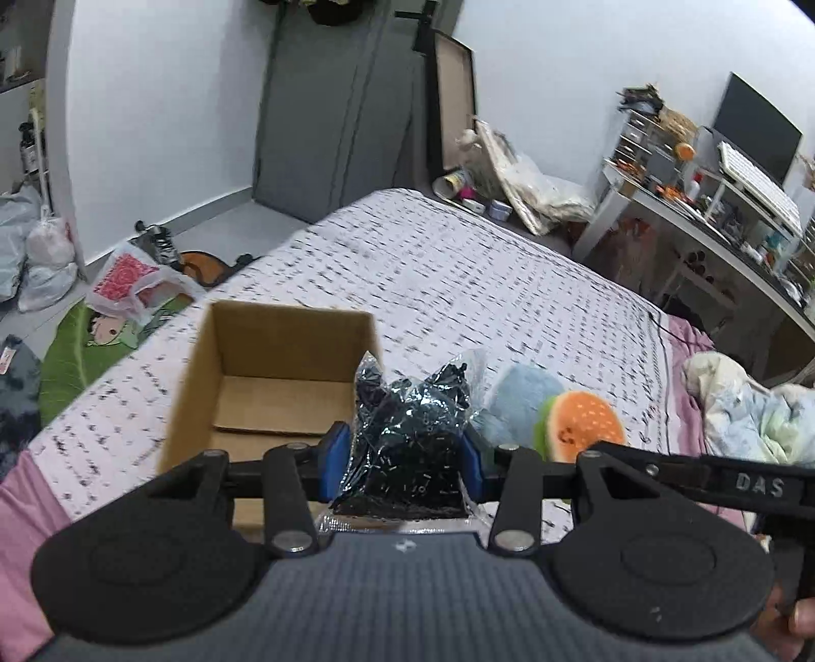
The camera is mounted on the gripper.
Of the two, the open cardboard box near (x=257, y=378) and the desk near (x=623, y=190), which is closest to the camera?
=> I'd say the open cardboard box.
